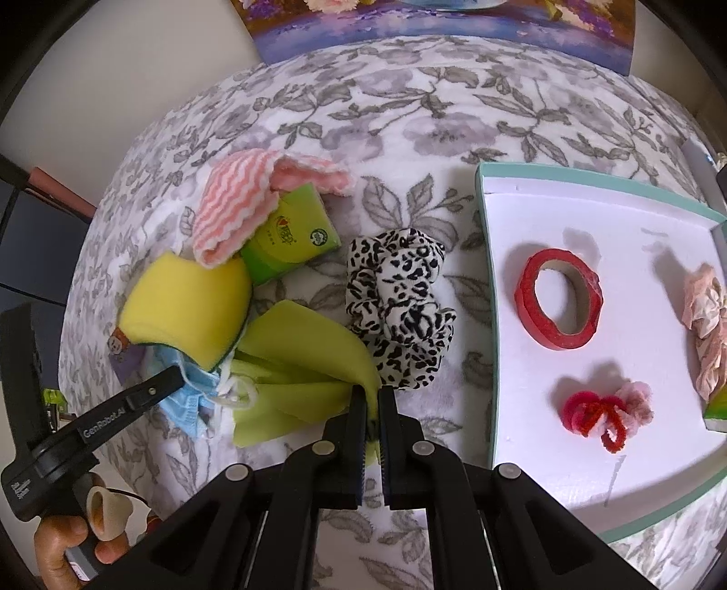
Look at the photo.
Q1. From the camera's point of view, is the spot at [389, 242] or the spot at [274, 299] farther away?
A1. The spot at [274, 299]

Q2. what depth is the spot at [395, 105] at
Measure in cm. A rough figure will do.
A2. 20 cm

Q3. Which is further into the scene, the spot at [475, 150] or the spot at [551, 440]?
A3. The spot at [475, 150]

